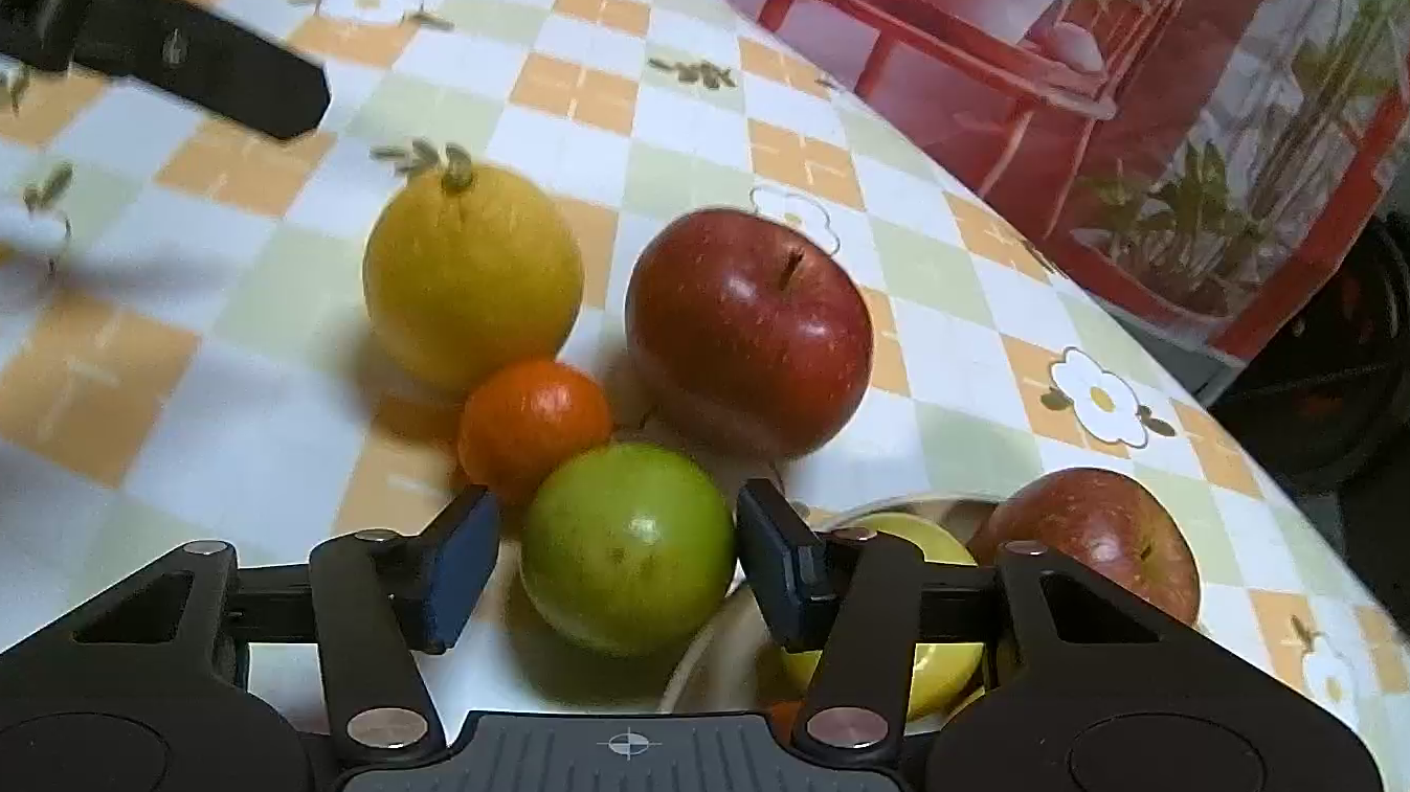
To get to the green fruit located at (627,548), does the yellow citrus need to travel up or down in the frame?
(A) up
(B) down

B

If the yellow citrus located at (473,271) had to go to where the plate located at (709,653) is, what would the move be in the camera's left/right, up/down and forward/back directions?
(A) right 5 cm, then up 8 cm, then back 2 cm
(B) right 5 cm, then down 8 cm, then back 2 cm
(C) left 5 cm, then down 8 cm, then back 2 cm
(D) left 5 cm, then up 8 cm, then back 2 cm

B

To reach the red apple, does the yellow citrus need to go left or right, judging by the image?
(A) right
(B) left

A

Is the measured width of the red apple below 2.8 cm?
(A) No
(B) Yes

A

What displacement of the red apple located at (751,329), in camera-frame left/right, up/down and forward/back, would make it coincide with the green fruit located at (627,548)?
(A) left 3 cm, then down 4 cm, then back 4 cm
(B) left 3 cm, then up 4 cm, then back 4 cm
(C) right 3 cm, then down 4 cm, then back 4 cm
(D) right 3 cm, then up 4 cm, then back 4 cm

A

